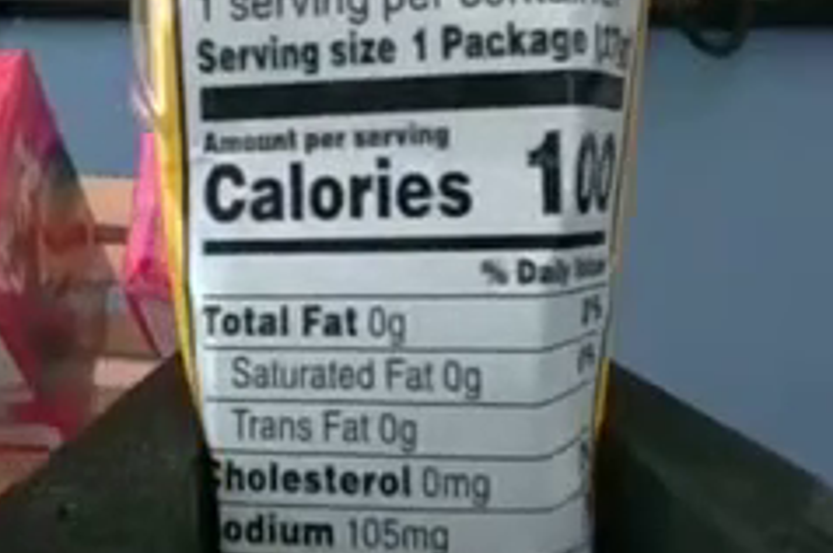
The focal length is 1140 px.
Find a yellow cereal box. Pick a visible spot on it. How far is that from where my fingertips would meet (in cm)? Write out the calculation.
Where the fingertips would meet: at (388, 383), depth ≈ 11.0 cm
Yellow cereal box: at (404, 145), depth ≈ 7.8 cm
Forward = object depth - fingertip depth = 7.8 - 11.0 = -3.2 cm
Right of the fingertips ≈ -0.2 cm
Down from the fingertips ≈ -2.2 cm
Total distance = √(forward² + right² + down²) = √((-3.2)² + (-0.2)² + (-2.2)²) = 3.9 cm
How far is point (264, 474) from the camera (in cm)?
8.3
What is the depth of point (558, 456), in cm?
8.0
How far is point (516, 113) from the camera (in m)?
0.077
